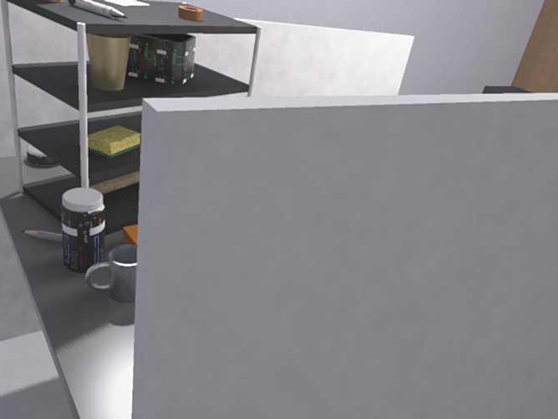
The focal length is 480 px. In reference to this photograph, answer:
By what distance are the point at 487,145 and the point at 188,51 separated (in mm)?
775

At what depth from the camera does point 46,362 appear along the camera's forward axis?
1.639m

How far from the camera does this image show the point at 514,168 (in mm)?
499

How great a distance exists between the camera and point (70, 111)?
1.446 metres

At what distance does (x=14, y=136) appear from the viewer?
1031 millimetres

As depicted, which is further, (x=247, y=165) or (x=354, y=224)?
(x=354, y=224)

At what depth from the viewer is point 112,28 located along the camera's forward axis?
0.818 m

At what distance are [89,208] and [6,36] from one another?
400 millimetres

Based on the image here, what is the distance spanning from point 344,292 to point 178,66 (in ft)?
2.495

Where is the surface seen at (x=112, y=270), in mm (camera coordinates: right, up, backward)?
(-277, -102, -808)

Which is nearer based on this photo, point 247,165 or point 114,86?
point 247,165

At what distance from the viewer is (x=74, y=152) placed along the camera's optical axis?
0.973 metres

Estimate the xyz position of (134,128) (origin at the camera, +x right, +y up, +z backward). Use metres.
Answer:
(-0.340, 0.190, -1.139)

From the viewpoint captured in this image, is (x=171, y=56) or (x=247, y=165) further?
(x=171, y=56)

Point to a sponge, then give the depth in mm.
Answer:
[113, 141], 976 mm

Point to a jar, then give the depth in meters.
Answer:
(82,229), 0.834 meters

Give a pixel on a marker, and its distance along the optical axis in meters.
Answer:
[45,235], 0.947 meters

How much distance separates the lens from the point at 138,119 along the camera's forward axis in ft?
3.924

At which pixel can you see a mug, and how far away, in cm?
(118, 273), 80.5 cm

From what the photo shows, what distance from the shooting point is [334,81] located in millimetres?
1974

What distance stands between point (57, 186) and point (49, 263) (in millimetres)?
276
